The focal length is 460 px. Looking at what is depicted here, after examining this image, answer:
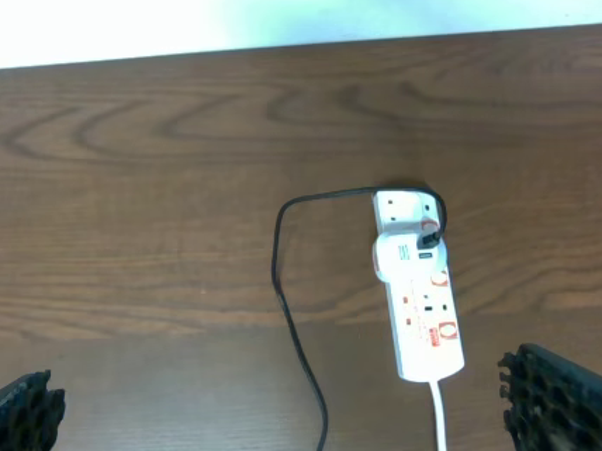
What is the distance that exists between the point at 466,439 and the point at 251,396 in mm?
226

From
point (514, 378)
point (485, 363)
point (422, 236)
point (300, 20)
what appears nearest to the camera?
point (514, 378)

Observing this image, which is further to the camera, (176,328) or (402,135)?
(402,135)

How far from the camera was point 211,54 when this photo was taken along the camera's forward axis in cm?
58.5

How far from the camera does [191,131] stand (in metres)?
0.56

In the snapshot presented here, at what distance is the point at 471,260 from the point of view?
0.53 metres

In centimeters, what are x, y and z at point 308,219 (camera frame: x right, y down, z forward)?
(0.8, -0.6, 53.3)

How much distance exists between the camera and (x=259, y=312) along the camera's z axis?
19.80 inches

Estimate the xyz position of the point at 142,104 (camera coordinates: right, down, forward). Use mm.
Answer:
(-200, -153, 563)

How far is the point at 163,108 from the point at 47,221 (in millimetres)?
197

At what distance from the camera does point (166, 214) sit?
1.731 feet

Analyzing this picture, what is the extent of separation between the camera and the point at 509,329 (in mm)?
512

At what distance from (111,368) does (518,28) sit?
0.65 m

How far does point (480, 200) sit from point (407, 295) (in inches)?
6.11

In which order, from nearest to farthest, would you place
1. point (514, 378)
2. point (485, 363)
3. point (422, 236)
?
point (514, 378), point (422, 236), point (485, 363)

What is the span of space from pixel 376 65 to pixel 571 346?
0.40 metres

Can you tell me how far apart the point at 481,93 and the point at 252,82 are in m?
0.29

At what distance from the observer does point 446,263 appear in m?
0.51

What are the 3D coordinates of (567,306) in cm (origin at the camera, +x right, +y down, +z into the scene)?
(29.1, 9.0, 52.2)

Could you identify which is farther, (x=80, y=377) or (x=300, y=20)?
(x=300, y=20)

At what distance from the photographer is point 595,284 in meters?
0.53

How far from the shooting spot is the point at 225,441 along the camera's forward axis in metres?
0.47

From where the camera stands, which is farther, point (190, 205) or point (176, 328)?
point (190, 205)
